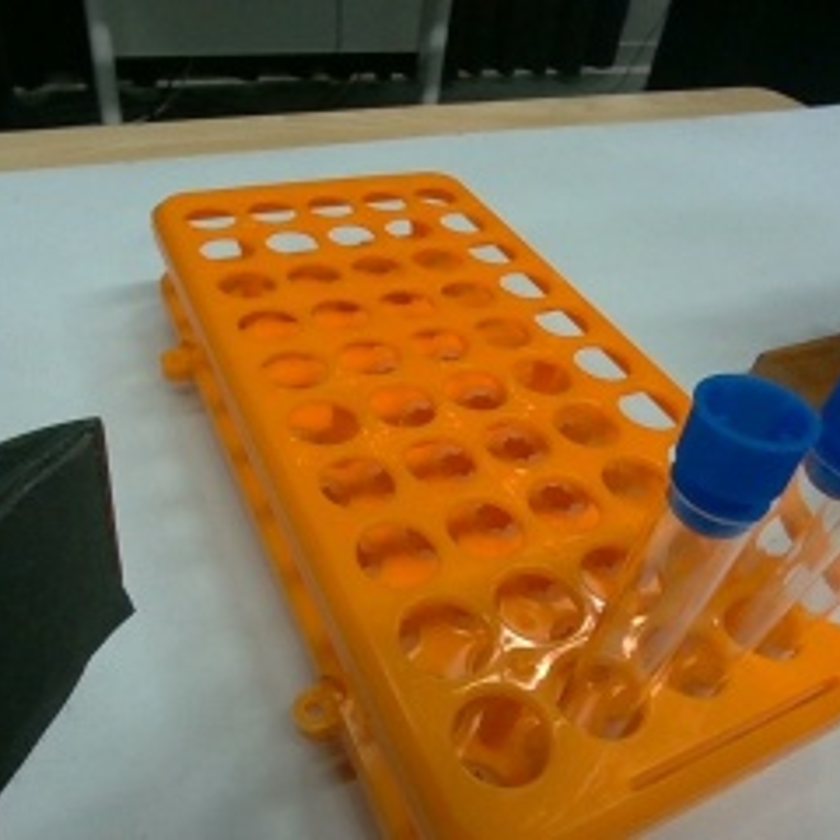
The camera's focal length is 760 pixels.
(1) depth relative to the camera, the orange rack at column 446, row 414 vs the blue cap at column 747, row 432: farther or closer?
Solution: Farther.
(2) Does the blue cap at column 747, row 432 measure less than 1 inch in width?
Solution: Yes.
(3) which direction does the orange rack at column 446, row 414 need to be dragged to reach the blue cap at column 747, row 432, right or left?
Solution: Right.
